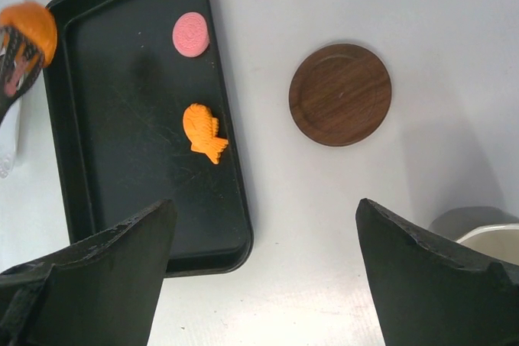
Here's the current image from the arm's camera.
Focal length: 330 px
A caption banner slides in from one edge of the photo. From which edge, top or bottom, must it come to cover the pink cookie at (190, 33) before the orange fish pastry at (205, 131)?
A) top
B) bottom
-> A)
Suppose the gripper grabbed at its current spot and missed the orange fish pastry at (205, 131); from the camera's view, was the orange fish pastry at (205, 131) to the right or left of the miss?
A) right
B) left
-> B)
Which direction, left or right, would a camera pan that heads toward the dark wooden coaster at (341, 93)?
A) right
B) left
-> A)
